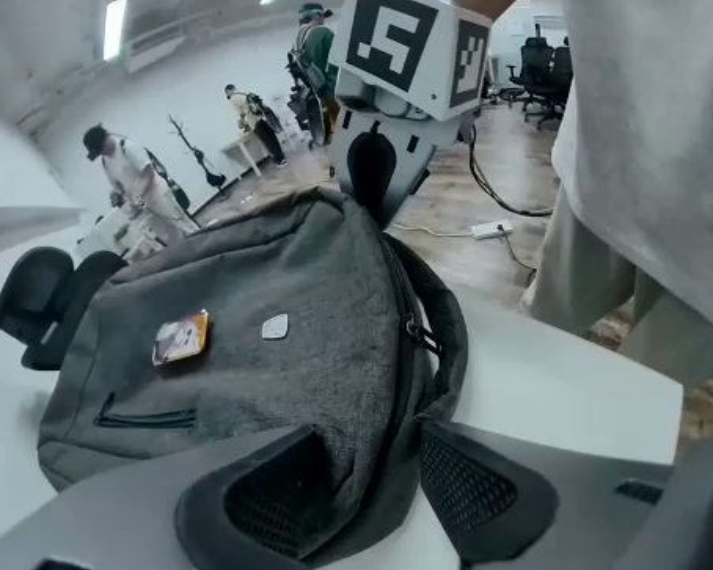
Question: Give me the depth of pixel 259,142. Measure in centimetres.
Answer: 399.1 centimetres.

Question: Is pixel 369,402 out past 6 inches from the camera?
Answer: No.

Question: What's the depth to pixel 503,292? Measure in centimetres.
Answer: 100.1 centimetres.

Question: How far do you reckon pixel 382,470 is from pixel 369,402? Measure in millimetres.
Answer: 31 millimetres.

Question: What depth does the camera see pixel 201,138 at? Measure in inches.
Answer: 132.1 inches.

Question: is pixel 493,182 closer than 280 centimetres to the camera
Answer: Yes.

